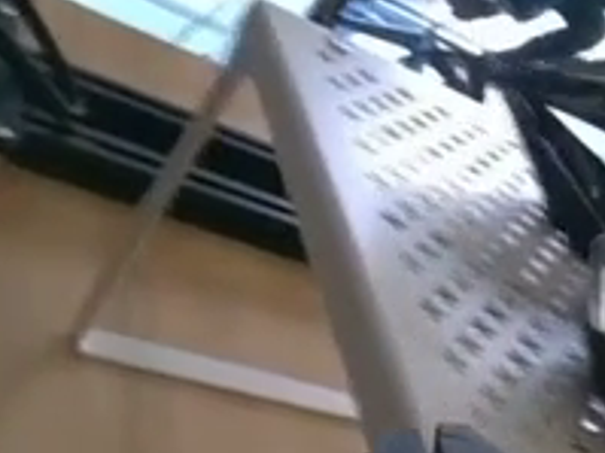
### From this vantage point, how far off is point [588, 211] (centimetres)? A rough figure will do.
Approximately 29 centimeters.

### Give me the depth of point [566, 348]. In centimetres, please. A rough figure will do.
That's 24 centimeters.

### Give me the range from the camera to point [44, 290]. In centimetres, please. A rough figure will do.
39 centimeters from the camera.

### At what distance from the camera does point [123, 107] appear (centimetres)? A rough figure will do.
Somewhere near 50 centimeters.

